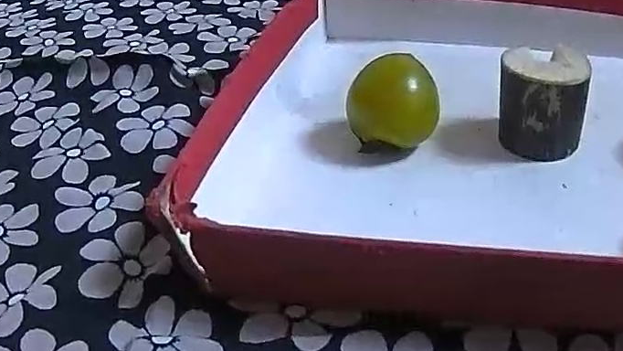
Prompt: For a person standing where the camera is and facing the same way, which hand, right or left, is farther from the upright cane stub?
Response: left

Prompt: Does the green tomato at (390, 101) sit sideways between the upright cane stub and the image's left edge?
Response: yes

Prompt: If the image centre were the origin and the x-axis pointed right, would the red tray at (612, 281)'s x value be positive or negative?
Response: positive

